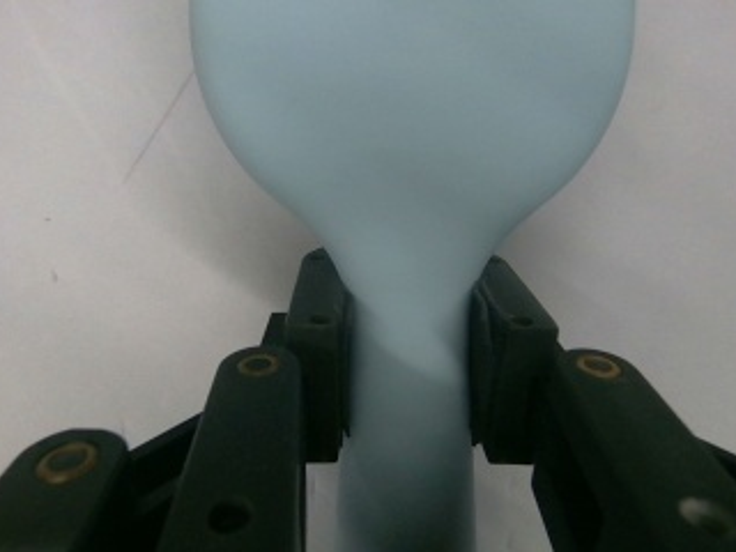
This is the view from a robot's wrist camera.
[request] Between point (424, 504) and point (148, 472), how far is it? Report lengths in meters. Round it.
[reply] The distance is about 0.05 m.
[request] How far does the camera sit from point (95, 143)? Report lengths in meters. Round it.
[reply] It's roughly 0.12 m from the lens.
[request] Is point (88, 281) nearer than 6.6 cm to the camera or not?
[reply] no
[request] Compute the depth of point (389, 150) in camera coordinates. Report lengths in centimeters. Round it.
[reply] Estimated at 8 cm.
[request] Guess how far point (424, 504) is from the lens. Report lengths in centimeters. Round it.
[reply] Looks like 9 cm.
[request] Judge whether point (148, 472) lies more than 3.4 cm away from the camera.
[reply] yes
